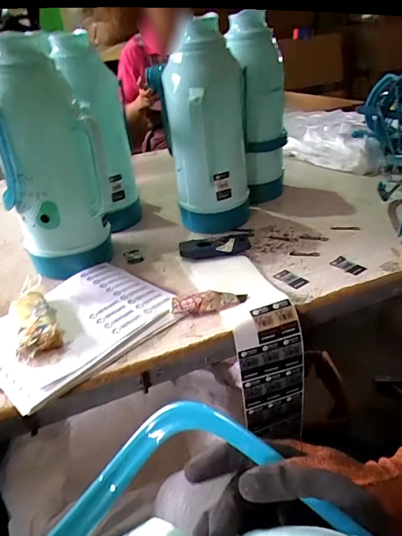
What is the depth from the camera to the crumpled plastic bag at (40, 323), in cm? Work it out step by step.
Edge pixels: (38, 291), (38, 363)
Actual size parallel to the image plane ≈ 10.5 cm
Apparent size = 363 − 291 = 72 px
Focal length ≈ 380 px
Depth = focal length × actual size ÷ apparent size = 380 × 10.5 ÷ 72 = 55.4 cm
